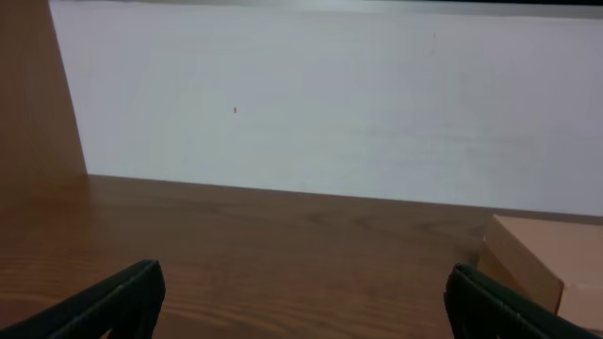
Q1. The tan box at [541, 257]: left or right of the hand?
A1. The tan box at [541, 257]? right.

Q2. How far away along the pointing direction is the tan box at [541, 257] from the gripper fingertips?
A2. I'd say 16.0 cm.

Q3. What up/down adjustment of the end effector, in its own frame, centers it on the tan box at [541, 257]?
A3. Go 13.6 cm down.

